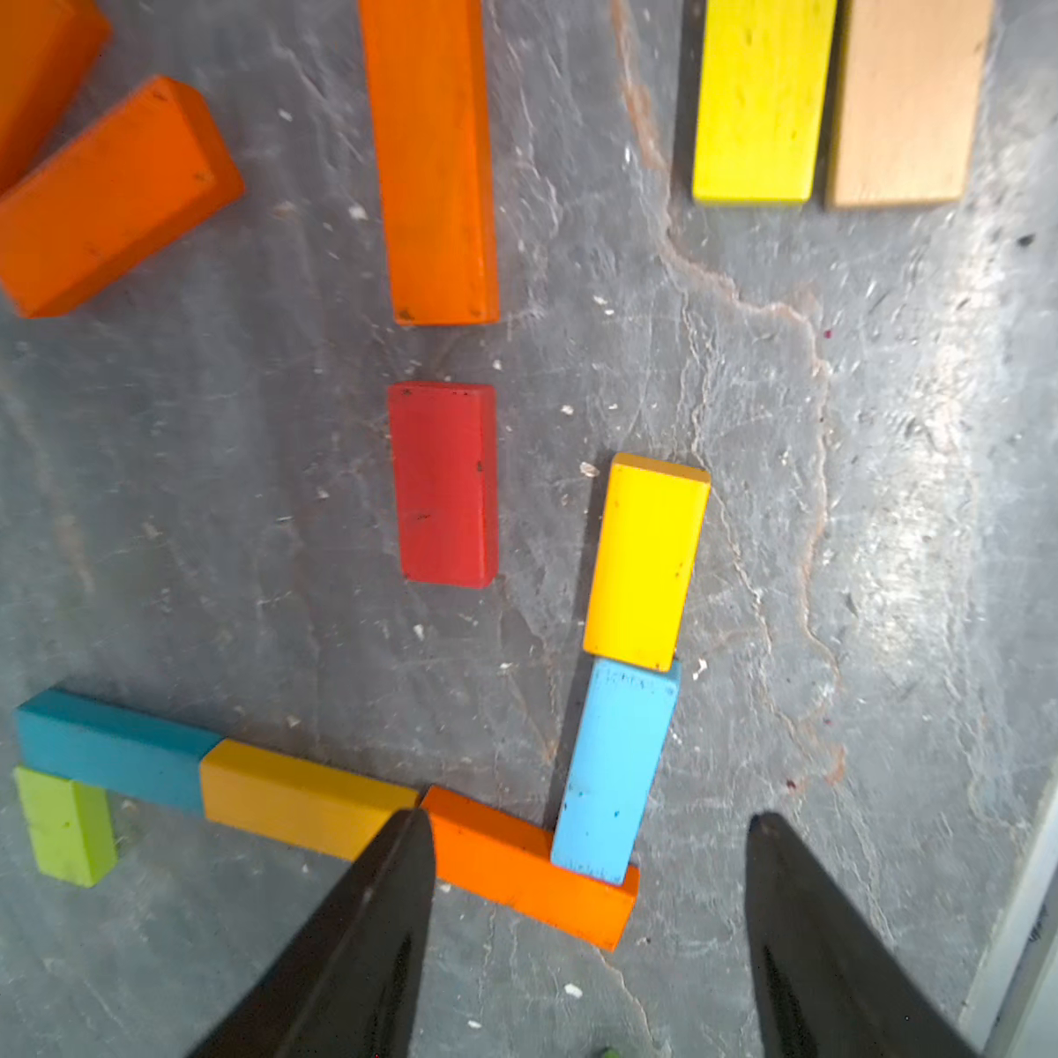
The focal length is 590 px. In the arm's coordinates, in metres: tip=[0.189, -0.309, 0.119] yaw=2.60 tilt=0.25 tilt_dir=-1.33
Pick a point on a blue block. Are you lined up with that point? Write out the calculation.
Blue block: pixel (632, 696)
Spot straight below the gripper: (638, 599)
Error right in the image ~ -0.002 m
Error up in the image ~ -0.032 m
Image right, in the arm's axes = (cos(yaw), sin(yaw)) = (cos(2.60), sin(2.60)) = (-0.857, 0.516)
Image up, in the arm's axes = (-sin(yaw), cos(yaw)) = (-0.516, -0.857)
Move = error right * image right + error up * image up = -0.002 * (-0.857, 0.516) + (-0.032) * (-0.516, -0.857) = (0.018, 0.026) m
New position = tip + move = (0.189, -0.309) + (0.018, 0.026) = (0.207, -0.283) m
Length of the move = sqrt(0.018**2 + 0.026**2) = 0.032 m
Lined up (within 0.02 m)? 0.032 >= 0.02, so no
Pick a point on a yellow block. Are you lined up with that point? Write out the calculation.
Yellow block: pixel (656, 494)
Spot straight below the gripper: (638, 599)
Error right in the image ~ 0.004 m
Error up in the image ~ 0.032 m
Image right, in the arm's axes = (cos(yaw), sin(yaw)) = (cos(2.60), sin(2.60)) = (-0.857, 0.516)
Image up, in the arm's axes = (-sin(yaw), cos(yaw)) = (-0.516, -0.857)
Move = error right * image right + error up * image up = 0.004 * (-0.857, 0.516) + 0.032 * (-0.516, -0.857) = (-0.020, -0.025) m
New position = tip + move = (0.189, -0.309) + (-0.020, -0.025) = (0.169, -0.334) m
Length of the move = sqrt((-0.020)**2 + (-0.025)**2) = 0.032 m
Lined up (within 0.02 m)? 0.032 >= 0.02, so no
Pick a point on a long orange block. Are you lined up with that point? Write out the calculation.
Long orange block: pixel (3, 63)
Spot straight below the gripper: (638, 599)
Error right in the image ~ -0.184 m
Error up in the image ~ 0.143 m
Image right, in the arm's axes = (cos(yaw), sin(yaw)) = (cos(2.60), sin(2.60)) = (-0.857, 0.516)
Image up, in the arm's axes = (-sin(yaw), cos(yaw)) = (-0.516, -0.857)
Move = error right * image right + error up * image up = -0.184 * (-0.857, 0.516) + 0.143 * (-0.516, -0.857) = (0.084, -0.217) m
New position = tip + move = (0.189, -0.309) + (0.084, -0.217) = (0.273, -0.526) m
Length of the move = sqrt(0.084**2 + (-0.217)**2) = 0.233 m
Lined up (within 0.02 m)? 0.233 >= 0.02, so no
